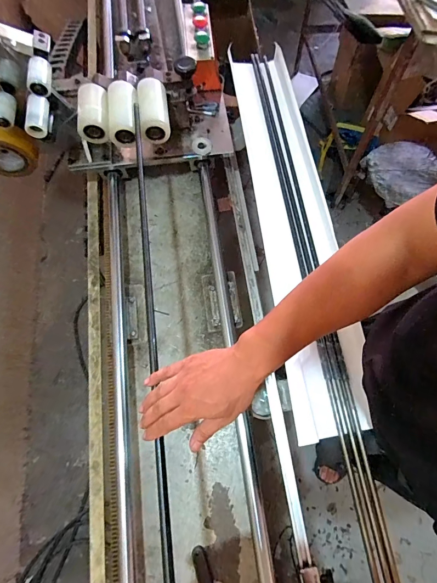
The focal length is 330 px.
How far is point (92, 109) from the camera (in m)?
0.65
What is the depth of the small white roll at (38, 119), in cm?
60.9
